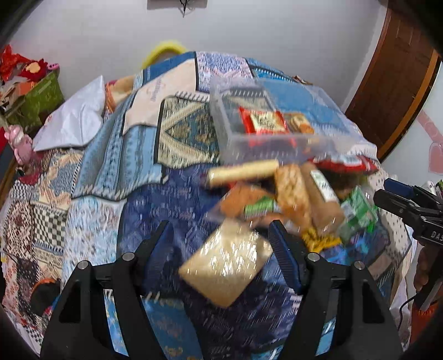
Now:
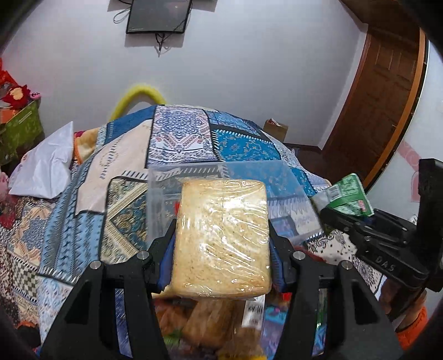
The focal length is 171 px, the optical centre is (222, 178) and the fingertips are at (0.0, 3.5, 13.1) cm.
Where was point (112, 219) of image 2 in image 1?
[166, 130]
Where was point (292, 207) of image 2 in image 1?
[329, 132]
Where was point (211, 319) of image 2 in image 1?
[298, 188]
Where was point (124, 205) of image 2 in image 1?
[179, 119]
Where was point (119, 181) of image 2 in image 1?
[173, 99]
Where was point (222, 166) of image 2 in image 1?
[267, 93]
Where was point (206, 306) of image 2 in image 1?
[288, 179]
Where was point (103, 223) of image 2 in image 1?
[157, 134]
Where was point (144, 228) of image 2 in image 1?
[203, 133]
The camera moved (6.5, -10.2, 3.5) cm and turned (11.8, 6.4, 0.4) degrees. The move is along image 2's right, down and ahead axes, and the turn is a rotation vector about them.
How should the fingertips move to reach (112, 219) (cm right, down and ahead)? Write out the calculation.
Match in image 1: (166, 130)
Lens distortion: too large to triangulate
Depth by eye ~ 25.9 cm
Right of the camera ~ -20.1 cm
Down from the camera ~ 7.4 cm
Offset = (right, down, depth) - fingertips = (-20.1, 7.4, 25.9) - (0.0, 3.5, 13.1) = (-20.1, 3.9, 12.8) cm
Between the fingers? no
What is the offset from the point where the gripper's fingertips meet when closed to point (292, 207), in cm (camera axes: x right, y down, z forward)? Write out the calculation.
Match in image 1: (329, 132)
Lens distortion: too large to triangulate
Depth by eye ~ 34.1 cm
Right of the camera ~ 15.1 cm
Down from the camera ~ 6.2 cm
Offset = (right, down, depth) - fingertips = (15.1, 6.2, 34.1) - (0.0, 3.5, 13.1) = (15.1, 2.7, 21.0) cm
Between the fingers? no
